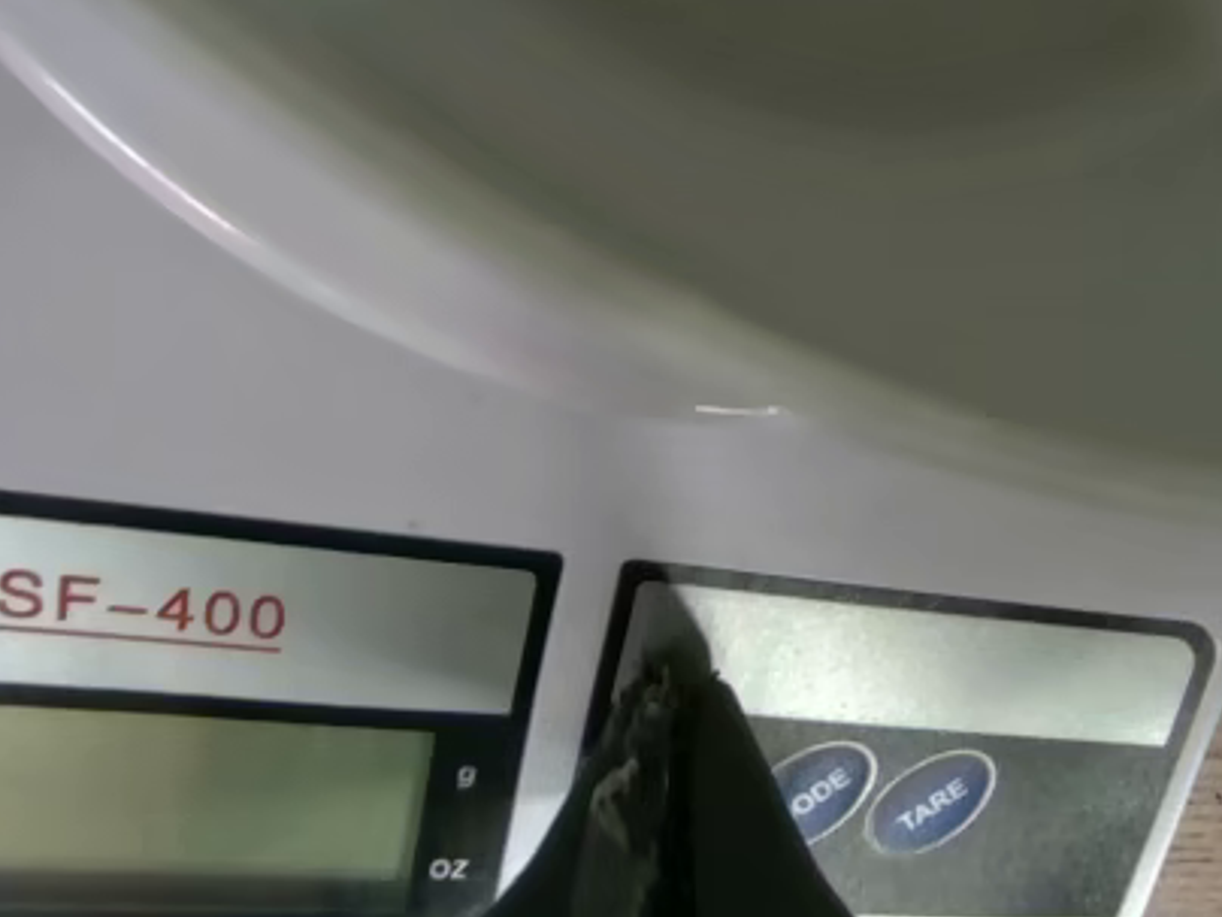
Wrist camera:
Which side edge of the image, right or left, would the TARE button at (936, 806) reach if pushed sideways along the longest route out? left
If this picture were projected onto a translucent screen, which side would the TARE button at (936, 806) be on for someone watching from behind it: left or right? left
